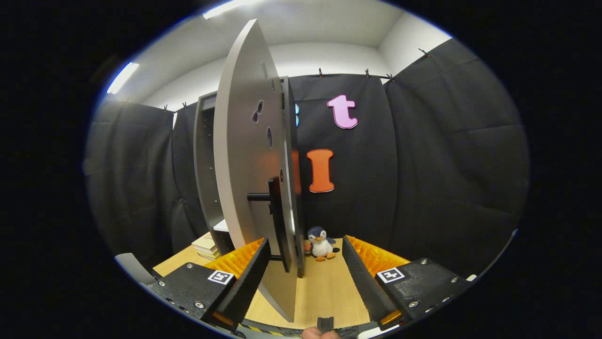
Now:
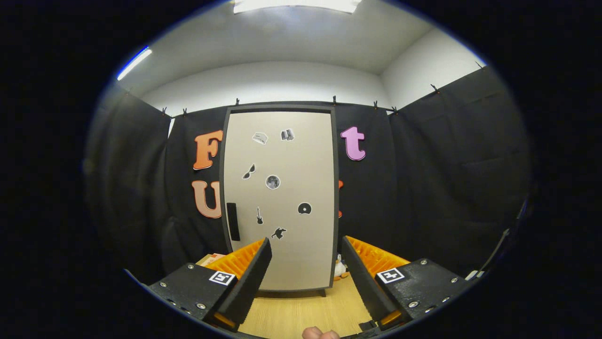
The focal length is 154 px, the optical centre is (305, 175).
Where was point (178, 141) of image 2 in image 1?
[181, 131]
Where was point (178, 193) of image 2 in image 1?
[185, 177]
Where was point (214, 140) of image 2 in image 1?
hidden
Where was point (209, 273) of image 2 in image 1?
on the gripper
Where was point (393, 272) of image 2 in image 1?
on the gripper
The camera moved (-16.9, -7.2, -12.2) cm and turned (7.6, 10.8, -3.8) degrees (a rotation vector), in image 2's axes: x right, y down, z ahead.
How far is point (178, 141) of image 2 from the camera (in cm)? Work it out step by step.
Match in image 1: (181, 131)
Lens distortion: too large to triangulate
Depth by eye ≈ 92.2 cm
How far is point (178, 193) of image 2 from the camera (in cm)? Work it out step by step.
Match in image 1: (185, 177)
Lens distortion: too large to triangulate
Depth by eye ≈ 88.5 cm
